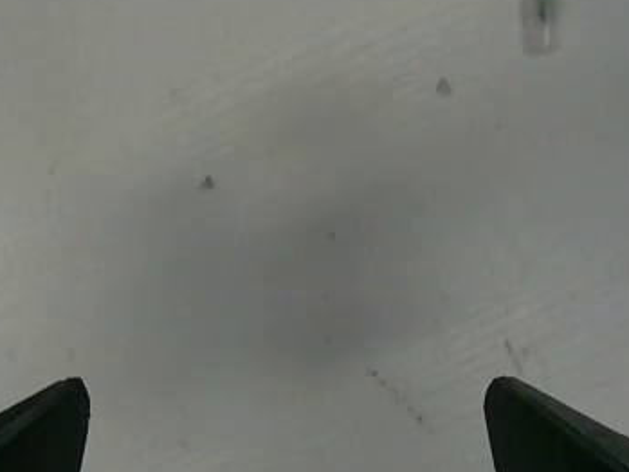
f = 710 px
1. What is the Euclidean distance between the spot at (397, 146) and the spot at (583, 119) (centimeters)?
They're about 5.6cm apart.
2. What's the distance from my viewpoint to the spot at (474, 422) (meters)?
0.225m.
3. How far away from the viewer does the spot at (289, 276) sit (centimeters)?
It's 22.0cm away.
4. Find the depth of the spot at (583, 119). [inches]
Depth: 8.5in.
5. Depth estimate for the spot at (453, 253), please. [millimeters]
Around 219mm.
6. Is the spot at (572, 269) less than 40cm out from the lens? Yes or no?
Yes.
